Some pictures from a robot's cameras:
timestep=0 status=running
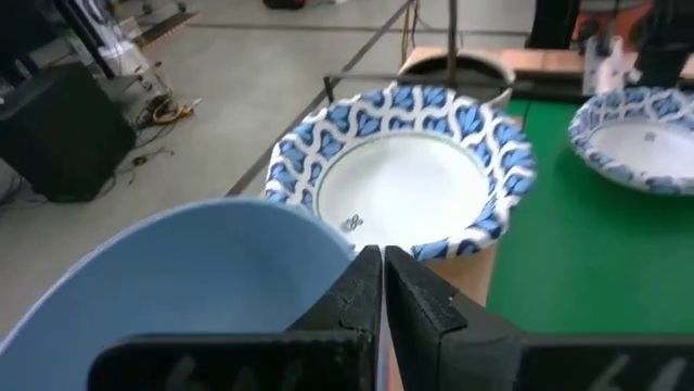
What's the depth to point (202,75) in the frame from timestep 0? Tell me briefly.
Roughly 2.80 m.
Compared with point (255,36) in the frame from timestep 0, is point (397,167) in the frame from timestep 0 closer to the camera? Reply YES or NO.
YES
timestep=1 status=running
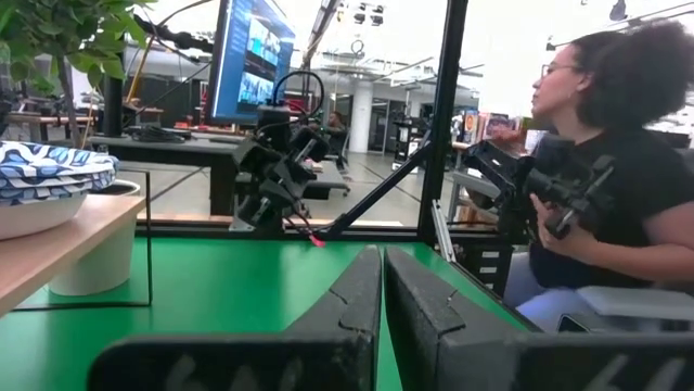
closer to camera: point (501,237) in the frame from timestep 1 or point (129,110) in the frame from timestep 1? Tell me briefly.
That's point (501,237) in the frame from timestep 1.
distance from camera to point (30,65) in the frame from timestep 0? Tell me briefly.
Roughly 2.31 m from the viewpoint.
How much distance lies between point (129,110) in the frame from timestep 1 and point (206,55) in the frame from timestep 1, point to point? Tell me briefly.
Roughly 0.33 m in a straight line.
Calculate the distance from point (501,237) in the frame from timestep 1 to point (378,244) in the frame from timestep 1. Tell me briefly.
Best guess: 0.32 m.
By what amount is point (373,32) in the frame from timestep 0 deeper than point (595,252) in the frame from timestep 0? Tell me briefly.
I'd say 2.46 m.
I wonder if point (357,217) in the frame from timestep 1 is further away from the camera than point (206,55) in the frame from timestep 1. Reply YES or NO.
NO
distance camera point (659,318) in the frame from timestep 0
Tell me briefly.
Its depth is about 0.32 m.
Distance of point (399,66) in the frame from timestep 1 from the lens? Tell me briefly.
Looks like 4.76 m.
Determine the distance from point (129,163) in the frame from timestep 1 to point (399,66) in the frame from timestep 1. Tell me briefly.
The distance is about 4.27 m.
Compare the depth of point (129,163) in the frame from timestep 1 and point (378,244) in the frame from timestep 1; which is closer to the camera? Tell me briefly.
I'd say point (378,244) in the frame from timestep 1.
